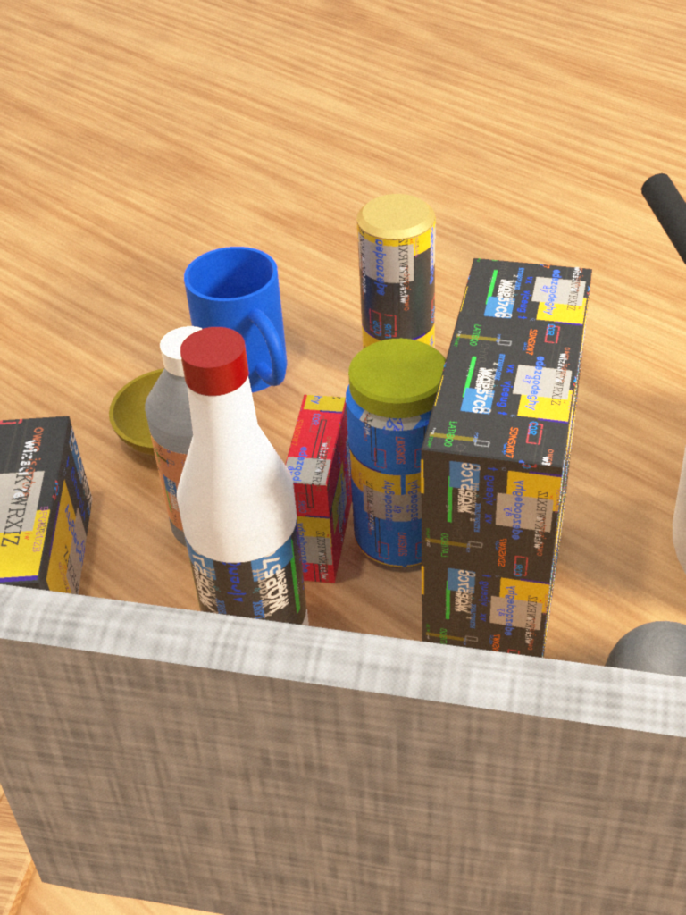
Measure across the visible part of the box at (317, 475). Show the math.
Actual span ≈ 11.6 cm
Endpoints: (313, 395), (324, 582)
Span in pixels = √((324 - 313)² + (582 - 395)²) = 187 px
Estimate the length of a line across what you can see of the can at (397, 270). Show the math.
Actual span ≈ 5.2 cm
Endpoints: (359, 271), (434, 270)
Span in pixels = √((434 - 359)² + (271 - 270)²) = 75 px
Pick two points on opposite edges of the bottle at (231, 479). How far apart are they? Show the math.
Actual span ≈ 5.7 cm
Endpoints: (178, 486), (290, 473)
Span in pixels = √((290 - 178)² + (486 - 473)²) = 113 px
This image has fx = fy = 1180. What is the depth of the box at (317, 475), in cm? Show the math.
Distance = focal length · actual span / span in pixels = 1180 · 11.6 / 187 = 73.2 cm
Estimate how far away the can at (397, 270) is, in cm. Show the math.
Distance = focal length · actual span / span in pixels = 1180 · 5.2 / 75 = 81.8 cm
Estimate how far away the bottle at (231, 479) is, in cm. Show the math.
Distance = focal length · actual span / span in pixels = 1180 · 5.7 / 113 = 59.5 cm
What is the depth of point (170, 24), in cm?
134.6
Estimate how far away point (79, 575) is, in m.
0.750
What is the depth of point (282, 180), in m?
1.089
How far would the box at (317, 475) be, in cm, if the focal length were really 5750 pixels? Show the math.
Distance = focal length · actual span / span in pixels = 5750 · 11.6 / 187 = 356.7 cm
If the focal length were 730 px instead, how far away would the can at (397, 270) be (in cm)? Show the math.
Distance = focal length · actual span / span in pixels = 730 · 5.2 / 75 = 50.6 cm
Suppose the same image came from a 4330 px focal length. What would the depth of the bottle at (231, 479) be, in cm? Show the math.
Distance = focal length · actual span / span in pixels = 4330 · 5.7 / 113 = 218.4 cm
